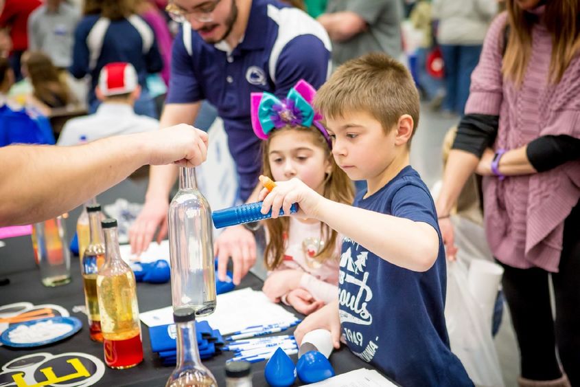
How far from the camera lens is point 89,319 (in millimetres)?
1430

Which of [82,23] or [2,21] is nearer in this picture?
[82,23]

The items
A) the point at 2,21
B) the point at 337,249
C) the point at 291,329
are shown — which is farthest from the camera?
the point at 2,21

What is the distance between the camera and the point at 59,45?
236 inches

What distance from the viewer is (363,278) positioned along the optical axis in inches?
53.4

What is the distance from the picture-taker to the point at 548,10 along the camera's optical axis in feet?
5.70

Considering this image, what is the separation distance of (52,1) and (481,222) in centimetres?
483

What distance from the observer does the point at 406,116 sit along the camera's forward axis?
1.37 m

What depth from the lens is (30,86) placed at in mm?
5281

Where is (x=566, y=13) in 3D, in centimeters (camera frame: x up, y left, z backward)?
(50, -77, -171)

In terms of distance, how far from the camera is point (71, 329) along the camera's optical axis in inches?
58.4

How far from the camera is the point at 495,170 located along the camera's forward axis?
193 cm

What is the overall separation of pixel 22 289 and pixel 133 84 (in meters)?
2.16

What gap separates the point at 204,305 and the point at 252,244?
37 centimetres

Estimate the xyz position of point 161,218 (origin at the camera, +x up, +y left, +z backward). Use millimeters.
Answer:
(-80, 403, -1938)

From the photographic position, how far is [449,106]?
7227 mm

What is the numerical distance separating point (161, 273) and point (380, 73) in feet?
2.75

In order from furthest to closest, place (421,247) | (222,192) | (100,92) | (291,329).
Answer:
(100,92)
(222,192)
(291,329)
(421,247)

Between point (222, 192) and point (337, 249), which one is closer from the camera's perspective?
point (337, 249)

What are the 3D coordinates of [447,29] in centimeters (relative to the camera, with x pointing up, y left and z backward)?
(152, -147, -576)

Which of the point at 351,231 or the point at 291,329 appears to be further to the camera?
the point at 291,329

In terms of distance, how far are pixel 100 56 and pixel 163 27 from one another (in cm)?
74

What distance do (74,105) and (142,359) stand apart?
4.28 metres
